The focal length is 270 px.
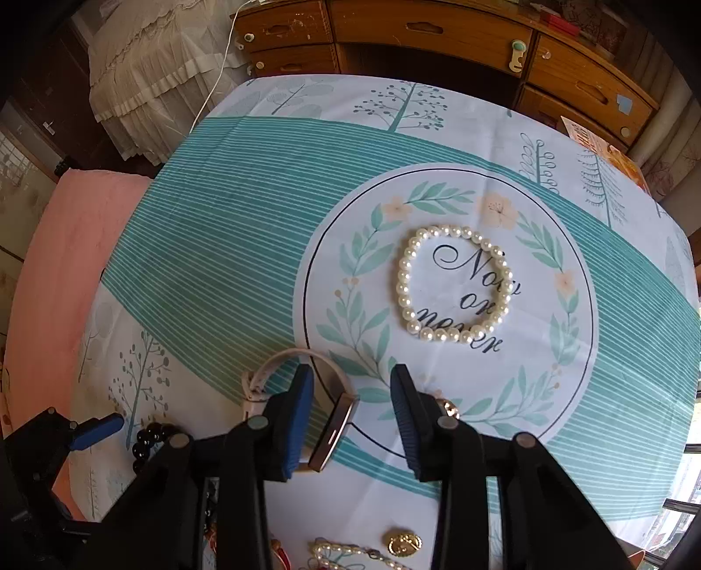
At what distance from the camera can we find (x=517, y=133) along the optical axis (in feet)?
0.58

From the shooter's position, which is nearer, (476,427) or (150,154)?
(476,427)

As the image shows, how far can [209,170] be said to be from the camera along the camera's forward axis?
20.5cm

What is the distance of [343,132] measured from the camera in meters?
0.19

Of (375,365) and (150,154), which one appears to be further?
(150,154)

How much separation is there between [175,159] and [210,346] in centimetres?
22.9

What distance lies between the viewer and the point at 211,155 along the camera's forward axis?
211mm

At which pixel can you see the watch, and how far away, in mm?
[331, 424], 114 mm

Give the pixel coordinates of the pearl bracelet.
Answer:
[454,285]

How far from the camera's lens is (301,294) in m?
0.16

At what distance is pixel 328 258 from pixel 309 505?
15.0 centimetres

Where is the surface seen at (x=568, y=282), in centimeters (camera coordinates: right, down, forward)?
(14.6, -1.4, 13.6)

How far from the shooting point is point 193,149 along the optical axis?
8.75 inches

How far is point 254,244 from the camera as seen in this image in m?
0.17

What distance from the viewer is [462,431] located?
70 millimetres

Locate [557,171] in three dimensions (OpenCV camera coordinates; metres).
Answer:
(0.180, -0.115, 0.161)

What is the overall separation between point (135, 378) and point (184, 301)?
82mm

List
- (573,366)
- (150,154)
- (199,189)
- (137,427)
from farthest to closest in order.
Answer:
(150,154) > (199,189) > (137,427) > (573,366)

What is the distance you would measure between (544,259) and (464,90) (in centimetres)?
64.8
